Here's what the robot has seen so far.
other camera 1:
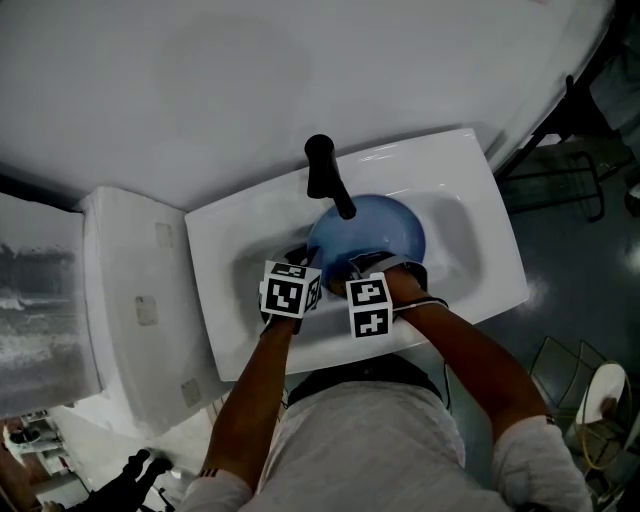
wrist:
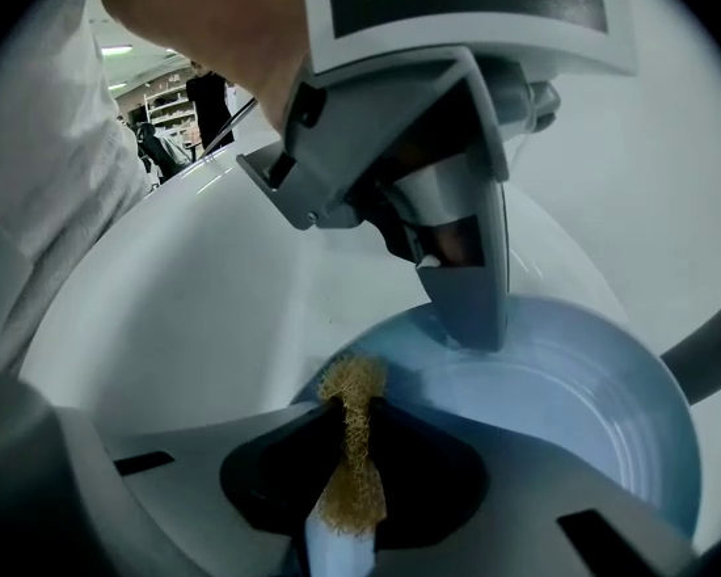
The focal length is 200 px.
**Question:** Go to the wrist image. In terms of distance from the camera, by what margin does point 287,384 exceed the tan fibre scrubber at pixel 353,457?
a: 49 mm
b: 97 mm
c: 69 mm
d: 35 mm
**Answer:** b: 97 mm

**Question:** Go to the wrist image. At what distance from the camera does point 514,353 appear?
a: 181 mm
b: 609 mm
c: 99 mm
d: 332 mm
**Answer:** c: 99 mm

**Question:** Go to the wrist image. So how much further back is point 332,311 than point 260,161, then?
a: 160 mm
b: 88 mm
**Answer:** b: 88 mm

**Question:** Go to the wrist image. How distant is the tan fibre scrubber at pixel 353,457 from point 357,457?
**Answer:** 2 mm

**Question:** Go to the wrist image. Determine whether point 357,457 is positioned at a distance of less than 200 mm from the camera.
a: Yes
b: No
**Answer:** a: Yes

